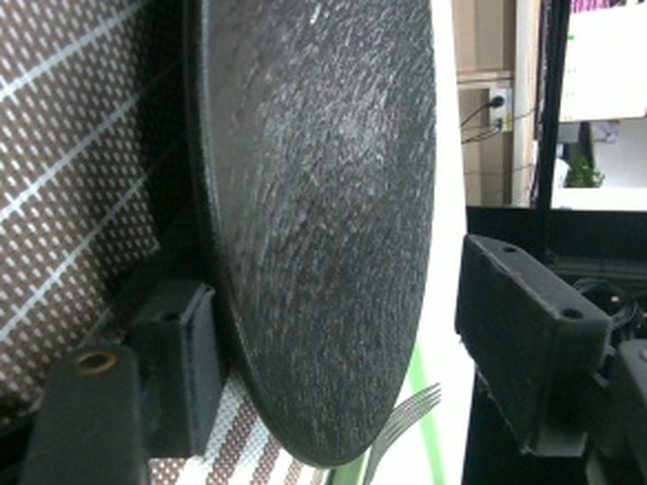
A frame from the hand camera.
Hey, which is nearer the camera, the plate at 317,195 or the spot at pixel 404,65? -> the plate at 317,195
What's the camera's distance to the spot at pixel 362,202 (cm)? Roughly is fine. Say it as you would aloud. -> eighteen centimetres
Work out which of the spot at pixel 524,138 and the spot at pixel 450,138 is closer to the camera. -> the spot at pixel 450,138
